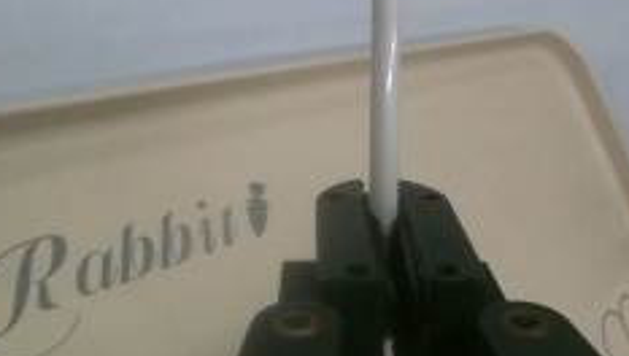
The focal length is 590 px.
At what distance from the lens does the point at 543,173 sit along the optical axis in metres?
0.315

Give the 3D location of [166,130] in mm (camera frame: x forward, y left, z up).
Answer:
(196, 49, 16)

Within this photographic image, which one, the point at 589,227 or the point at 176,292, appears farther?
the point at 589,227

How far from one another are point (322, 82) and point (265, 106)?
31 millimetres

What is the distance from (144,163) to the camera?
188 millimetres

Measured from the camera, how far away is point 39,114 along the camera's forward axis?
0.168 meters

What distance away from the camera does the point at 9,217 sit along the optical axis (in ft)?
0.529

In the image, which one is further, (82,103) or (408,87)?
(408,87)

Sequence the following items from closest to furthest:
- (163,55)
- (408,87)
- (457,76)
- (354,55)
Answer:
(163,55), (354,55), (408,87), (457,76)

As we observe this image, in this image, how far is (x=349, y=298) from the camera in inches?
3.00

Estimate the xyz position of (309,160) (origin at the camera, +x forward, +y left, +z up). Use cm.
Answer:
(22.7, 0.2, 0.7)

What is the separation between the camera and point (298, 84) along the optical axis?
0.232 m

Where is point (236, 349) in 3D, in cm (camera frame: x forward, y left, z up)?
(18.6, 2.5, -5.5)

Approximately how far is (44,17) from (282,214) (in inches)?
4.01

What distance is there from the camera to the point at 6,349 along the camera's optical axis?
15.1cm

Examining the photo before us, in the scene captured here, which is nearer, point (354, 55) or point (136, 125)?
point (136, 125)

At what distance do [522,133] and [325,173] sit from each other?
140 mm

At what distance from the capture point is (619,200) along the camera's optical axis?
0.349 meters

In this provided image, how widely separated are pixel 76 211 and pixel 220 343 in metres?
0.060

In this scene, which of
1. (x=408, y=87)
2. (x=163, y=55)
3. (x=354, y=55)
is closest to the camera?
(x=163, y=55)

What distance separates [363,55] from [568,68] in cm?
17.4

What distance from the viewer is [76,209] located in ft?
0.564

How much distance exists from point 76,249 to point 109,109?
1.76 inches
